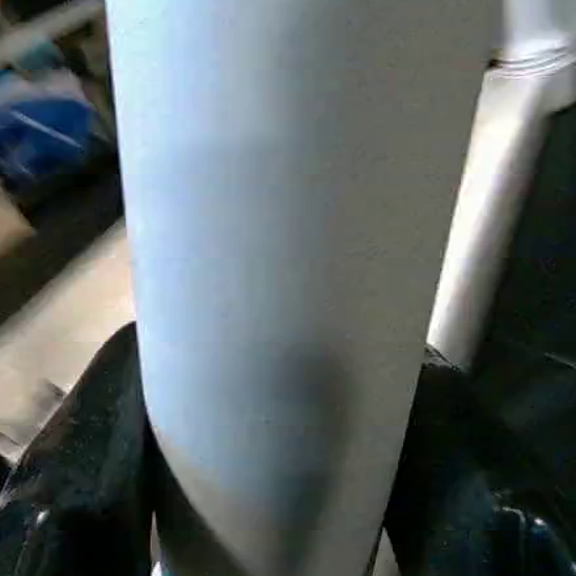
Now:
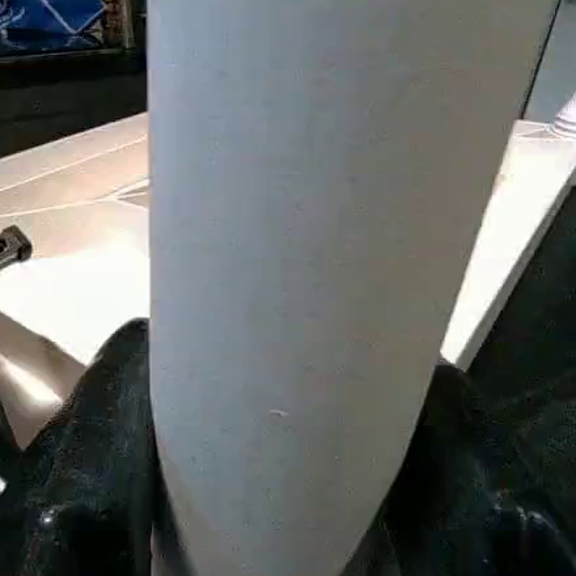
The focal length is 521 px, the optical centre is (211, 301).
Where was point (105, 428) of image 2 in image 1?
on the gripper
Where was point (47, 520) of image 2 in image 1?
on the gripper
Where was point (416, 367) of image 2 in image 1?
on the gripper
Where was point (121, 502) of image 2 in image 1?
on the gripper
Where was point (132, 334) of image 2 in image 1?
on the gripper
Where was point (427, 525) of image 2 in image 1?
on the gripper
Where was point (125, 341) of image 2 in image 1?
on the gripper
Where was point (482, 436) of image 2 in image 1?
on the gripper
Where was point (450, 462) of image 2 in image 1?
on the gripper
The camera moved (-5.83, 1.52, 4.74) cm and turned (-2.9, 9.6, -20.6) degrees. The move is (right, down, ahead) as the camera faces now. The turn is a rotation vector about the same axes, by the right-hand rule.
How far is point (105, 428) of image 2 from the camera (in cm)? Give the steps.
Match in image 1: it moves with the camera, so can't triangulate
Estimated depth ≈ 6.5 cm
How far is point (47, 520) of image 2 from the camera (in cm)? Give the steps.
Match in image 1: it moves with the camera, so can't triangulate
Estimated depth ≈ 5.4 cm
